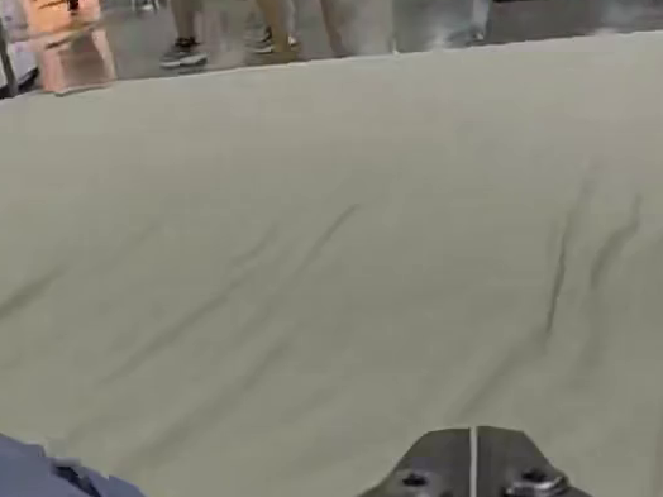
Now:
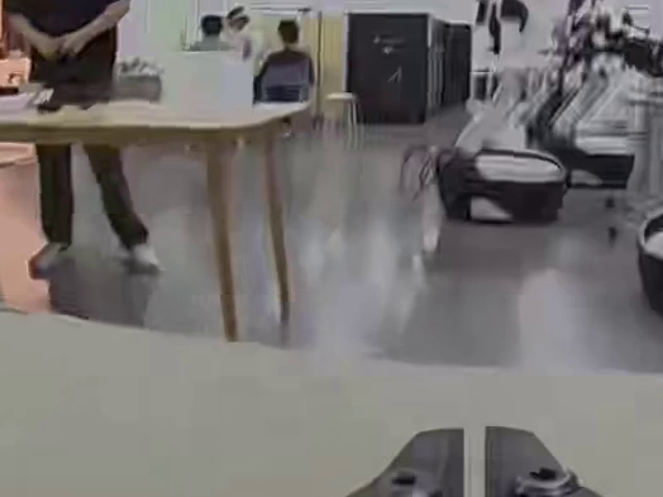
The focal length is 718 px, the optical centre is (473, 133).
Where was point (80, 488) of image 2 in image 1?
[162, 162]
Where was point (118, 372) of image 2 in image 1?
[190, 98]
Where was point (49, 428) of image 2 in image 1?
[132, 138]
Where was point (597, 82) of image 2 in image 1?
out of view
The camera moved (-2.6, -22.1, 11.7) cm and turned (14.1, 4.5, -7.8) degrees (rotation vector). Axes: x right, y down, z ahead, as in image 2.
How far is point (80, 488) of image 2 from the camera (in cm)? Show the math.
Same point in image 1: (162, 162)
Lens distortion: too large to triangulate
Depth by eye: about 67.1 cm
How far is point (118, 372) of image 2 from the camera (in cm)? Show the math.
Same point in image 1: (190, 98)
Lens distortion: too large to triangulate
Depth by eye: about 98.7 cm
